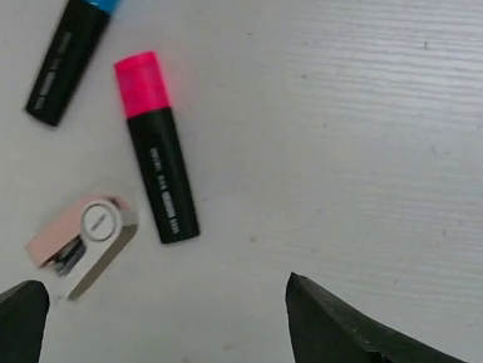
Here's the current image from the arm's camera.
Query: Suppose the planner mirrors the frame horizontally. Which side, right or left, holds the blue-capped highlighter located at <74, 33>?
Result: Right
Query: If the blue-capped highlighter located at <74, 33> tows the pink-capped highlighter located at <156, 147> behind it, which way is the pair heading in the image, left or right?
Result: Left
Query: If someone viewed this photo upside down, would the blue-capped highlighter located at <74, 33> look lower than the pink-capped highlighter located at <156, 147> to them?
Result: Yes
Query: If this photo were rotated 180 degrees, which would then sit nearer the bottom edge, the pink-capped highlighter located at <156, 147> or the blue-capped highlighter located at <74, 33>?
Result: The blue-capped highlighter
